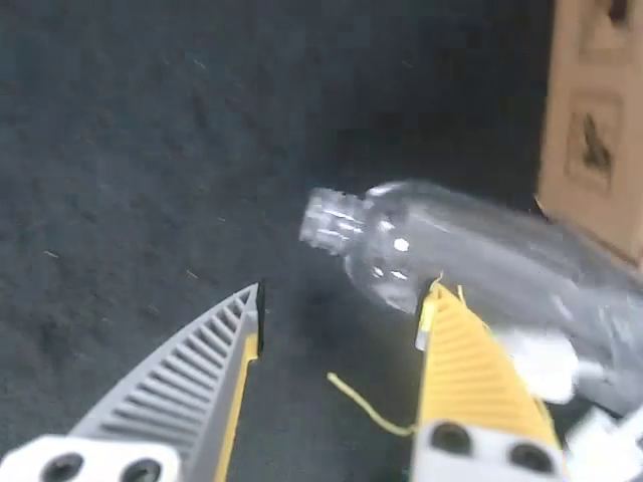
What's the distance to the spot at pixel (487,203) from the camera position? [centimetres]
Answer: About 15.2 cm.
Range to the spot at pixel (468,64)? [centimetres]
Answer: About 13.9 cm.
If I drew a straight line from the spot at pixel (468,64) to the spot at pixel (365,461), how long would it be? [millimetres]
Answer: ~156 mm
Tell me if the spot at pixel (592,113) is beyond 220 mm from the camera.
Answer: no
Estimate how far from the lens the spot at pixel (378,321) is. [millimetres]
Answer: Around 169 mm.
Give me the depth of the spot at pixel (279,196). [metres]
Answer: Its depth is about 0.154 m.
